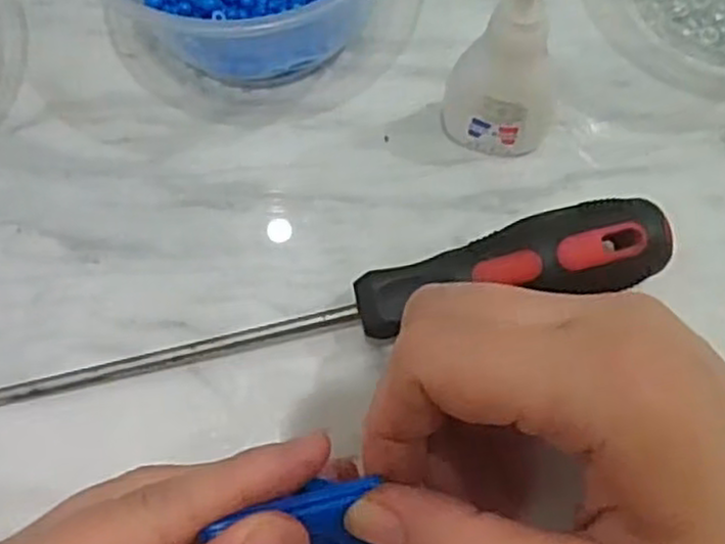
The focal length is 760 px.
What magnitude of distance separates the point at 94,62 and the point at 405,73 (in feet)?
0.38

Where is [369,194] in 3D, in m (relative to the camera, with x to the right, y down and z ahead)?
(0.002, -0.026, 0.260)

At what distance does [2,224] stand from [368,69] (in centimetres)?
13.9

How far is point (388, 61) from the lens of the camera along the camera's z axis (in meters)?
0.28

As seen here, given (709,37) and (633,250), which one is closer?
(633,250)

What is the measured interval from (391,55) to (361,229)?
6.9cm

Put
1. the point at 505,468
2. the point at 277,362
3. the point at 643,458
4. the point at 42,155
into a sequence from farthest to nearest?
the point at 42,155 > the point at 277,362 > the point at 505,468 > the point at 643,458

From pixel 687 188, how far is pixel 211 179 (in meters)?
0.16

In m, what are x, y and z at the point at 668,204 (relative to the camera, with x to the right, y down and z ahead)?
(0.102, -0.023, 0.255)

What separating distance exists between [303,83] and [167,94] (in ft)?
0.16

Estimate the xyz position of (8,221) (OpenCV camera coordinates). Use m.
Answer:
(-0.121, -0.017, 0.260)

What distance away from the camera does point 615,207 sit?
229 millimetres

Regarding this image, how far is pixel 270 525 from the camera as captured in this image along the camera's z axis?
0.17m

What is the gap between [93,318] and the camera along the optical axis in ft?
0.81

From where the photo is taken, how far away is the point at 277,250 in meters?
0.26

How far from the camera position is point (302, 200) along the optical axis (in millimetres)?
260

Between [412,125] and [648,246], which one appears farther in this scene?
[412,125]

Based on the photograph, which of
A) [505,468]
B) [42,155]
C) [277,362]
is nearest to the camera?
[505,468]

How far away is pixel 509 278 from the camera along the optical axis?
8.70 inches

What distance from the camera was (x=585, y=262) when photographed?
8.59 inches

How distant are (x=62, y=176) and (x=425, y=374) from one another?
165 millimetres

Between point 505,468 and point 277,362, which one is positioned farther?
point 277,362

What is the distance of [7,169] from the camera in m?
0.27
